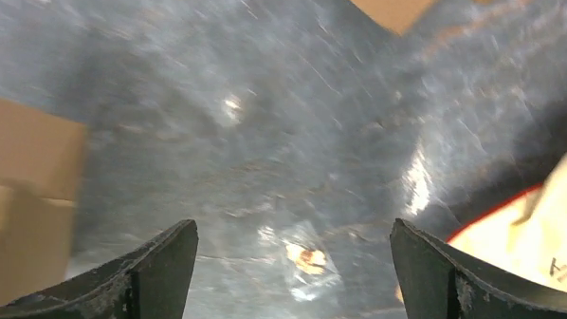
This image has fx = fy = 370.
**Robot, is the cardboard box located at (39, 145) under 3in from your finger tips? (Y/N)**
N

